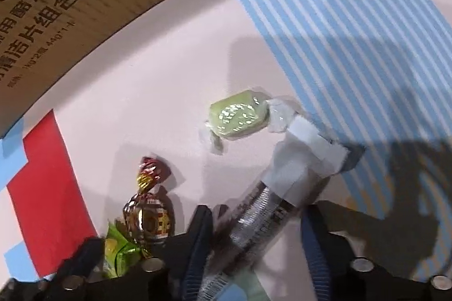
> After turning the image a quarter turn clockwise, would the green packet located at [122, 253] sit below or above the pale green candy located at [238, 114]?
above
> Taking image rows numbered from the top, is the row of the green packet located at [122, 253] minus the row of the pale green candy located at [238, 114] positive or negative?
positive
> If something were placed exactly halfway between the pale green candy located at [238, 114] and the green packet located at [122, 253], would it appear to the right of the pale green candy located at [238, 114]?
no
